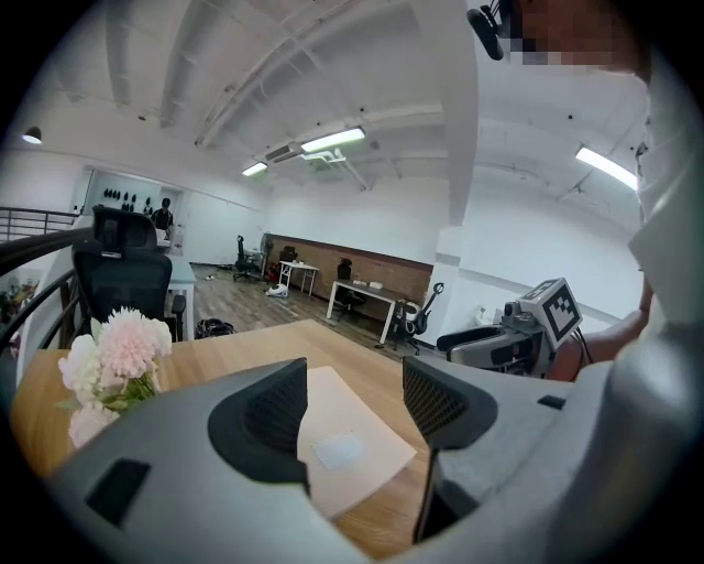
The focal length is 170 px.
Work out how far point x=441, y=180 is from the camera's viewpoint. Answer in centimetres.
The camera is 269.4 centimetres from point x=441, y=180.

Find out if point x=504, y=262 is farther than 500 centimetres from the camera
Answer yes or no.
no

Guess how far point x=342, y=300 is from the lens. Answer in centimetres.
Close to 325.6 centimetres.

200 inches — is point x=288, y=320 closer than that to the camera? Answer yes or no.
yes

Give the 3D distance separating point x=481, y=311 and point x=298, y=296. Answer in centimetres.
My estimate is 373.5 centimetres.

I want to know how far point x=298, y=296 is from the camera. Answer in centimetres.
Around 381.1 centimetres.

